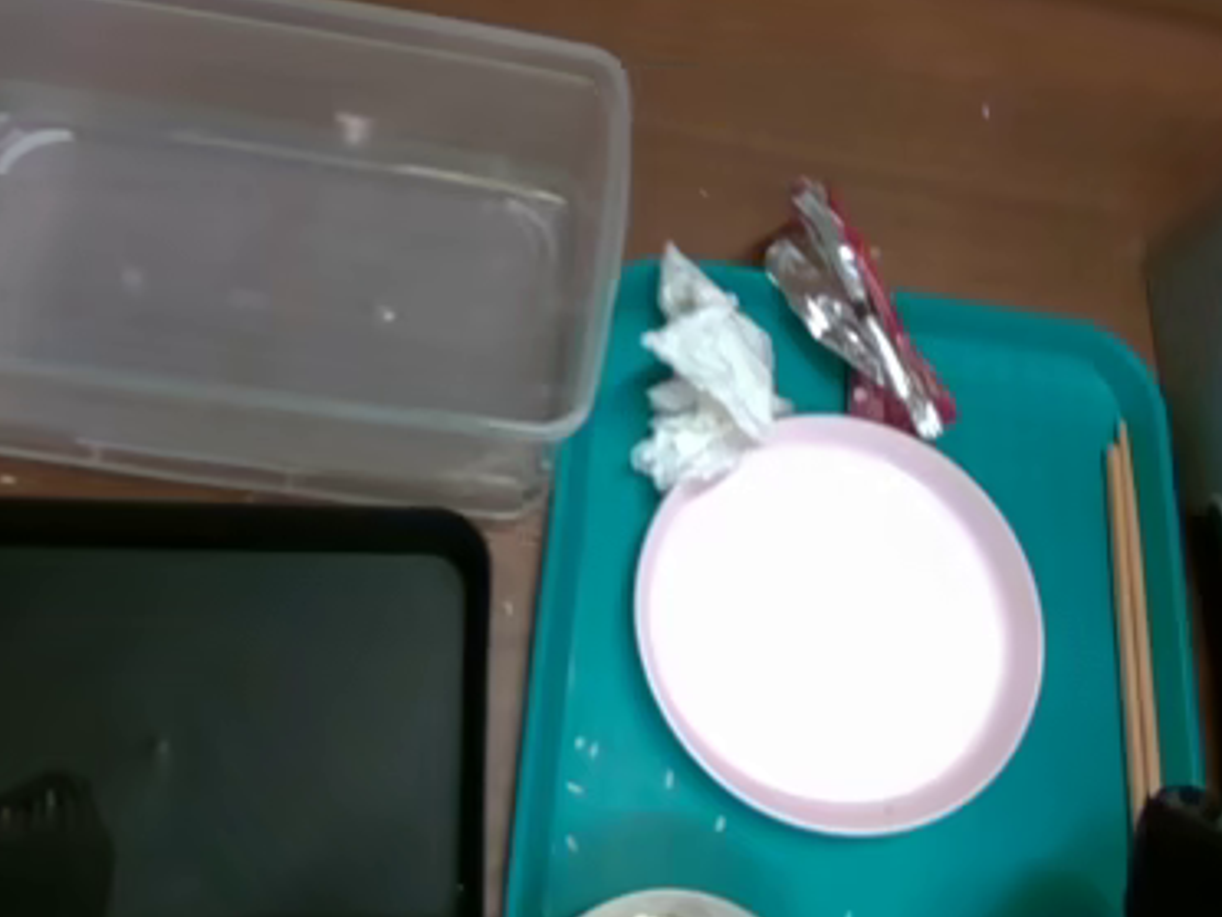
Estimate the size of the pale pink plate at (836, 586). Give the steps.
True size ≈ 17.6 cm
Edge pixels: (737, 470), (958, 808)
Apparent size = √((958 − 737)² + (808 − 470)²) = 404 px
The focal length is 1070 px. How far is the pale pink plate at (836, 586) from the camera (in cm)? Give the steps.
Distance from the camera = focal length × true size ÷ apparent size = 1070 × 17.6 ÷ 404 = 46.6 cm
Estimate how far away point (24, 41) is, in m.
0.477
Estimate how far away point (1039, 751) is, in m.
0.482
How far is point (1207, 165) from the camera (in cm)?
62.8
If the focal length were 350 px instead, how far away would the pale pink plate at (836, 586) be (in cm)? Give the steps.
Distance from the camera = focal length × true size ÷ apparent size = 350 × 17.6 ÷ 404 = 15.2 cm
